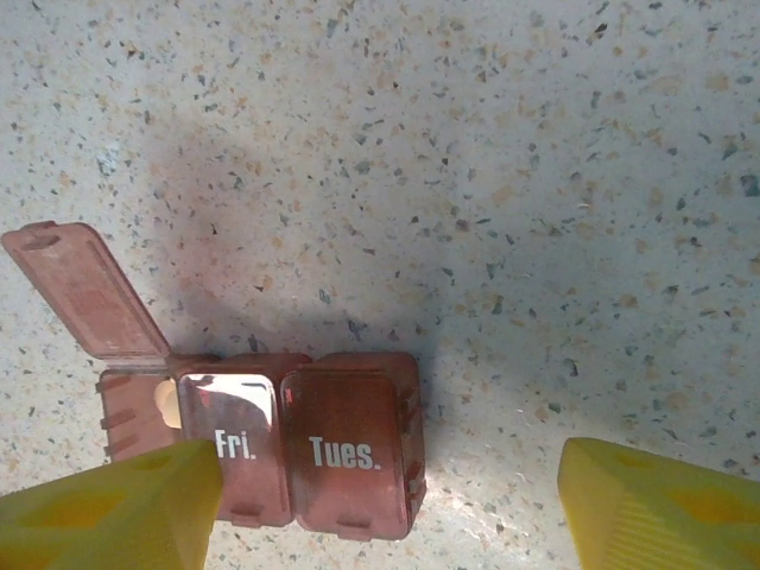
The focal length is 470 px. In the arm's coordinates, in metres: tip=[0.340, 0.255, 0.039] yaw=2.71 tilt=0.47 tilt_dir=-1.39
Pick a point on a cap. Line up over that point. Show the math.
Cap: pixel (352, 410)
Going straight down, the gripper lands at: (396, 449)
Error right in the picture ≈ -0.010 m
Error up in the picture ≈ 0.007 m
Picture right, in the arm's axes = (cos(yaw), sin(yaw)) = (cos(2.71), sin(2.71)) = (-0.908, 0.418)
Picture up, in the arm's axes = (-sin(yaw), cos(yaw)) = (-0.418, -0.908)
Move = error right × picture right + error up × picture up = -0.010 × (-0.908, 0.418) + 0.007 × (-0.418, -0.908) = (0.006, -0.011) m
Target = tip + move = (0.340, 0.255) + (0.006, -0.011) = (0.346, 0.244) m
Distance to move = √(0.006² + (-0.011)²) = 0.013 m
Lined up before the move (within 0.02 m)? 0.013 < 0.02, so yes
